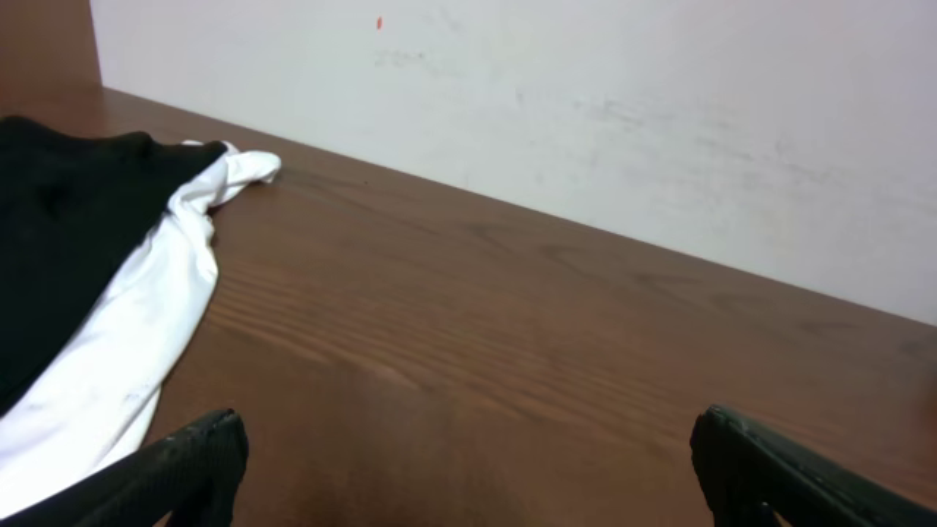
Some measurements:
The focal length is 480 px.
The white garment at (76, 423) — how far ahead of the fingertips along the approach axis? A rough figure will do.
11 centimeters.
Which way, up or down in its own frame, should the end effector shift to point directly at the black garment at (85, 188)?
Down.
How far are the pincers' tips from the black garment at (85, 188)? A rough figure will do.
43 centimeters.
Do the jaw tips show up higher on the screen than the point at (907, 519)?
Yes.
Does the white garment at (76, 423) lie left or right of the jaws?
Left.
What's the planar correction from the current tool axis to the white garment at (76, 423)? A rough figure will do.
Left by 20 centimeters, then down by 10 centimeters.
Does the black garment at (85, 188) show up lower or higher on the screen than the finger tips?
Higher.
